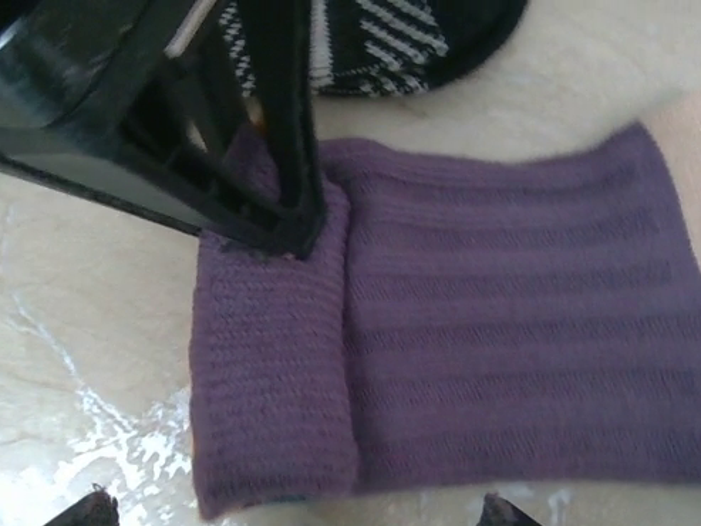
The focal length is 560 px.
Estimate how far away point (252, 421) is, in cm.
11.6
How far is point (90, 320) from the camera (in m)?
0.16
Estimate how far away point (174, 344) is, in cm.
15.5
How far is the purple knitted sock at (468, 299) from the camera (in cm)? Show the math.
Actual size ~ 8.6 cm
Edges: (460, 159), (480, 481)
Size in pixels = sqrt((480 - 460)**2 + (481 - 159)**2) = 323 px
Depth = focal length * actual size / size in pixels = 560 * 8.6 / 323 = 14.9 cm
